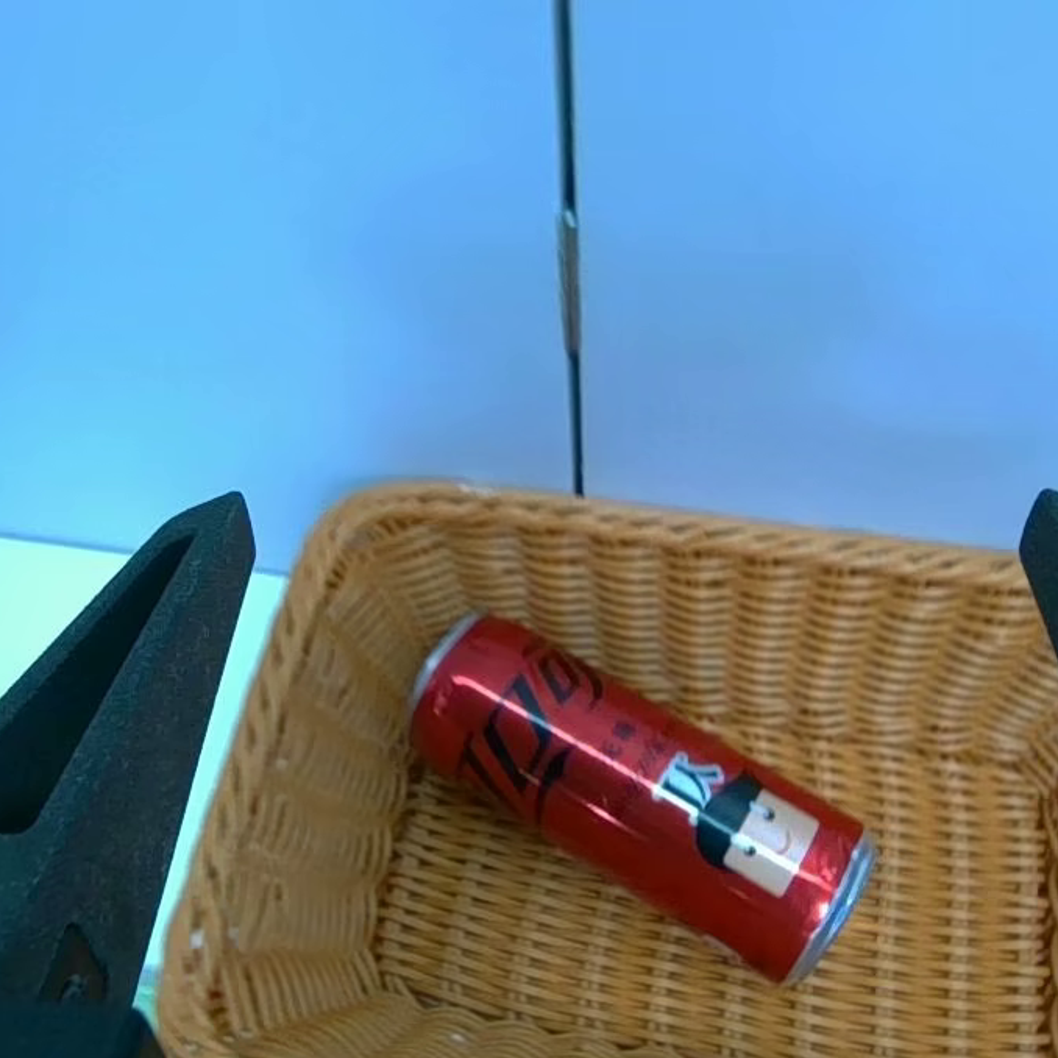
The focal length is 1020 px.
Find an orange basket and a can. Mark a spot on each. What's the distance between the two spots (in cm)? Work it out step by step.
Orange basket: at (409, 962), depth ≈ 34.2 cm
Can: at (653, 801), depth ≈ 31.5 cm
Gap in the image plane ≈ 10.0 cm
Depth gap = 34.2 − 31.5 = 2.7 cm
Distance = √(gap in the image plane² + depth gap²) = √(10.0² + 2.7²) = 10.4 cm
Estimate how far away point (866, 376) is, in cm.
27.7
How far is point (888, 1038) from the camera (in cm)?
32.4
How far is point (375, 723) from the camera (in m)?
0.36
